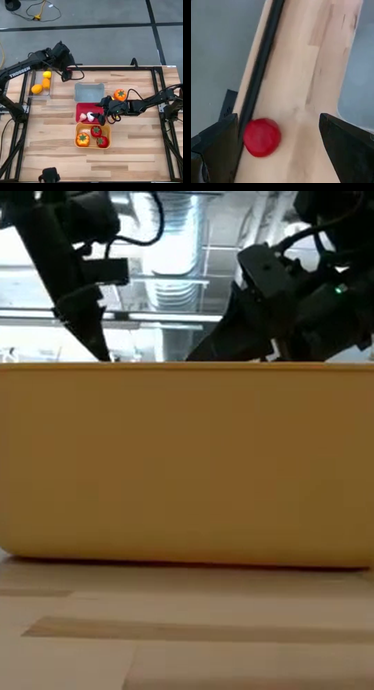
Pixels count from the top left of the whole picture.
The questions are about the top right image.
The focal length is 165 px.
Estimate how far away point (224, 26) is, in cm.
146.4
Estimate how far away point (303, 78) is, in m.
0.309
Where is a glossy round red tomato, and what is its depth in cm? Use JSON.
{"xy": [261, 137], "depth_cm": 25.9}
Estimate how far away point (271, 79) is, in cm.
32.8
